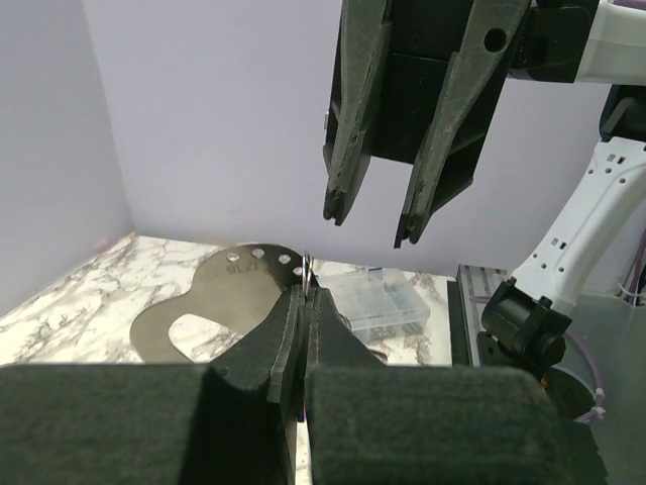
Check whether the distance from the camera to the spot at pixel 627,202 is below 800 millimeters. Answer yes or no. yes
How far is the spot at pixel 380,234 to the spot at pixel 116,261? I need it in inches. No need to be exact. Estimated: 21 inches.
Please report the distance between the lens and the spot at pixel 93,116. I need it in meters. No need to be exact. Its depth is about 0.78 meters.
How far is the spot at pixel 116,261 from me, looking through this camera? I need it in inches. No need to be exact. Its depth is about 32 inches.
